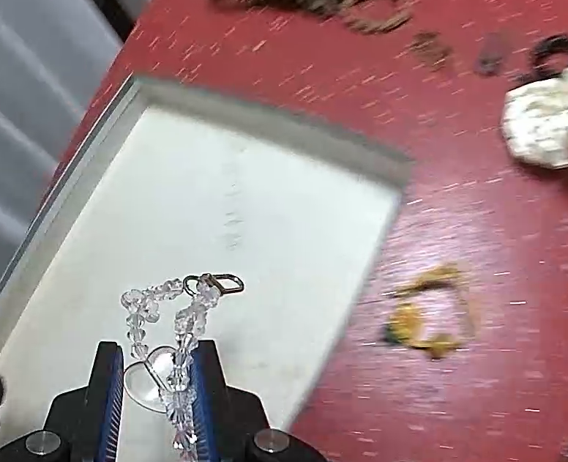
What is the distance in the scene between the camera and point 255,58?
352 millimetres

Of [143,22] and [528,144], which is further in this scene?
[143,22]

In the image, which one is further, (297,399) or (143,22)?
(143,22)

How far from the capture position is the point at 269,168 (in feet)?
1.006

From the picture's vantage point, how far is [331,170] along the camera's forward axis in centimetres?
29.9

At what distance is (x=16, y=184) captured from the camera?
0.470 metres

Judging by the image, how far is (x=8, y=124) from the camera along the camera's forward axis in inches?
16.22

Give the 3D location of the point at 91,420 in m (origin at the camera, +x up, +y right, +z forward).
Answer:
(-0.037, -0.036, 0.076)

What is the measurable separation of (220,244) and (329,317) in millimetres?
85

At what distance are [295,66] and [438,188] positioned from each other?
14.6 centimetres

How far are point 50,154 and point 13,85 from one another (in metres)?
0.099

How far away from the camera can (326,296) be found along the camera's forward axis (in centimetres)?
26.8

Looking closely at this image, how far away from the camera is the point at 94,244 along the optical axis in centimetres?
30.5

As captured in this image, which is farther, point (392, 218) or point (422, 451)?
point (392, 218)

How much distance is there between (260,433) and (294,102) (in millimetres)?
285

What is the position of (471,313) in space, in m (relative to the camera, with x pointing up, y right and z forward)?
(-0.047, 0.117, 0.254)

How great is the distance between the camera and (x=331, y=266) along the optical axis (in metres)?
0.274
